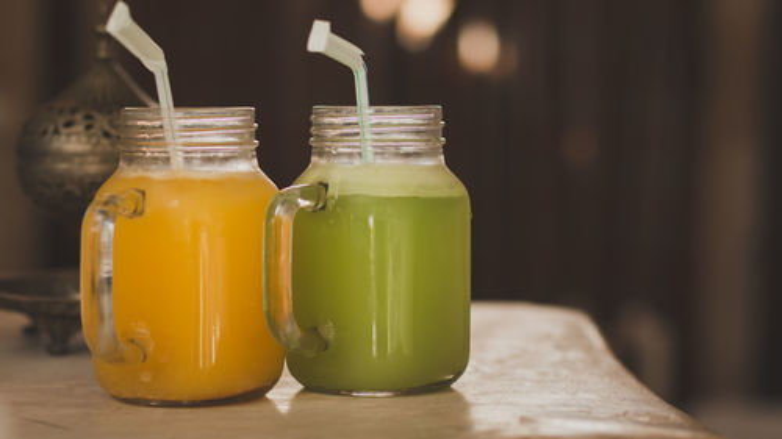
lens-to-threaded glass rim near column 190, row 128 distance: 74.7 cm
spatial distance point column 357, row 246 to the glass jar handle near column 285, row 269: 3.6 cm
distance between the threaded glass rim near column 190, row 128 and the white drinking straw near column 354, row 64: 8.2 cm
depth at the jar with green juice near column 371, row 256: 75.6 cm
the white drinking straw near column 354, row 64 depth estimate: 76.1 cm
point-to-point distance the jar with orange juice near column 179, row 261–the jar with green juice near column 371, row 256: 8.8 cm
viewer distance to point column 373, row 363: 76.2 cm
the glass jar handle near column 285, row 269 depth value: 74.4 cm
